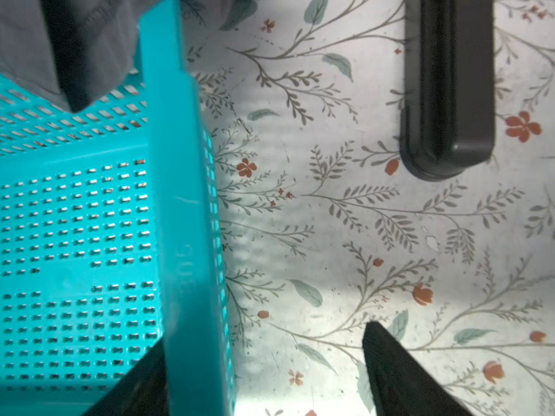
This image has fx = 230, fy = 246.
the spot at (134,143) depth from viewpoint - 7.1 in.
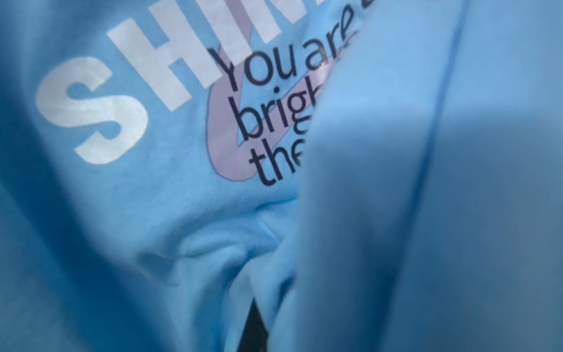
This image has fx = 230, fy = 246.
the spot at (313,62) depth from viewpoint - 4.0 in.
